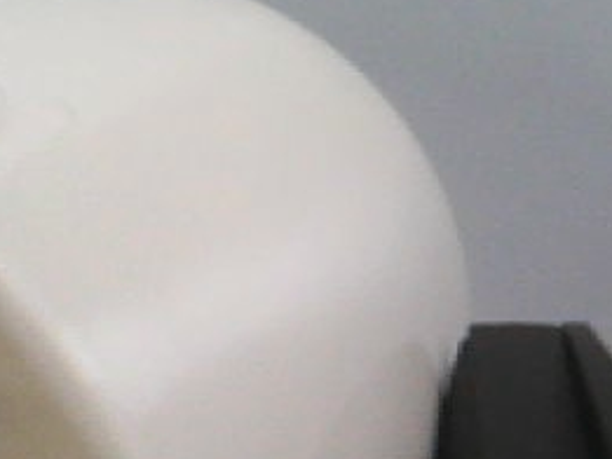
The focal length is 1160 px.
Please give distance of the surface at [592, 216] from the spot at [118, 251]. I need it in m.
about 1.2 meters

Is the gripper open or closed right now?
Can't tell from this view

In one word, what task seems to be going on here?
Unclear

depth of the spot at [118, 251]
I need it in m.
about 0.1 meters

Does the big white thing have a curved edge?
Yes, it's rounded

